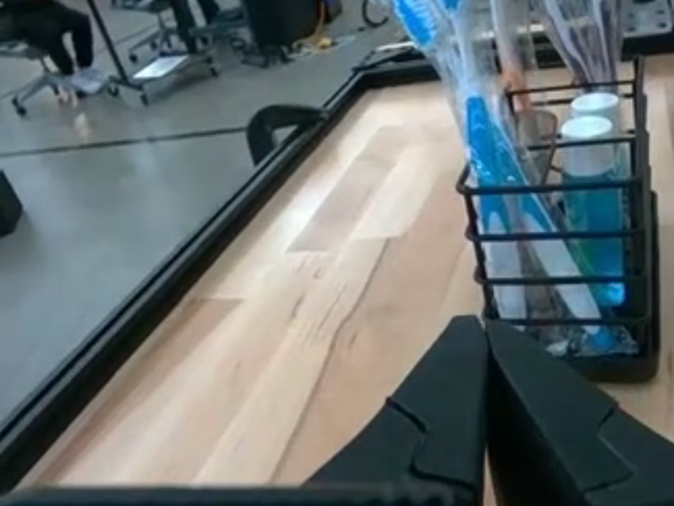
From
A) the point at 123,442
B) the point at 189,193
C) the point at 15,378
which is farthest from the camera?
the point at 189,193

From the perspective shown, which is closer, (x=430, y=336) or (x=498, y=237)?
(x=498, y=237)

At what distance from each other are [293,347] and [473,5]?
0.220 meters

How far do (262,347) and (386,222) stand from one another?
0.138 meters

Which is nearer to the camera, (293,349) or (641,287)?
(641,287)

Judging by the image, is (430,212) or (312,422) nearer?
(312,422)

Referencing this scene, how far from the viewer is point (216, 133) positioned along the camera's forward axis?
333.5 cm

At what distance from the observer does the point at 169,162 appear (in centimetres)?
313.7

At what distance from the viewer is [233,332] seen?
1.401 feet

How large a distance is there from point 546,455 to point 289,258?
42.1 centimetres

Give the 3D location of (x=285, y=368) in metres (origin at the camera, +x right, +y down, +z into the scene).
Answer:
(-0.028, 0.064, 0.383)

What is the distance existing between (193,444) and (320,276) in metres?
0.144

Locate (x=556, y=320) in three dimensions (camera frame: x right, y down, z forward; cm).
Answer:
(10.0, 3.1, 29.6)

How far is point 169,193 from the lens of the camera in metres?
2.842

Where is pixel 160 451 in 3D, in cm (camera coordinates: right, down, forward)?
(-8.7, 9.9, 35.2)

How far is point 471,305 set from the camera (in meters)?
0.381

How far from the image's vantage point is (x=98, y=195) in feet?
9.936

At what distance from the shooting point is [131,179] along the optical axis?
122.11 inches

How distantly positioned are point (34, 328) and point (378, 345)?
6.741 feet

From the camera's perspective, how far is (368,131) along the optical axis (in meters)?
0.647

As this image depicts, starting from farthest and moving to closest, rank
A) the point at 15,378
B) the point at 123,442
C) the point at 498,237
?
the point at 15,378 → the point at 123,442 → the point at 498,237

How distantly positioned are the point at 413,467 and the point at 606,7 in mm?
289

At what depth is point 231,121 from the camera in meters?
3.313
